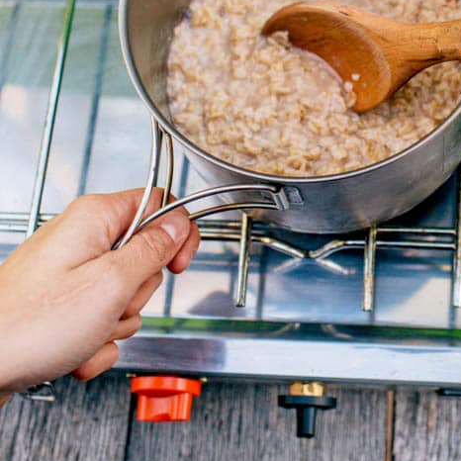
Q1. Along the viewing direction, how far away is the wooden spoon near (390, 45)?
[A] 54.1 cm [B] 257.0 cm [C] 560.0 cm [D] 118.0 cm
A1. [A]

Q2. Along the viewing direction, how far away is the wooden plank near (263, 450)?
[A] 65.6 cm [B] 139.5 cm
A2. [A]

Q3. Along the viewing direction, how far away is pixel (284, 139)?
[A] 57.2 cm [B] 36.4 cm [C] 89.9 cm [D] 141.2 cm
A3. [A]

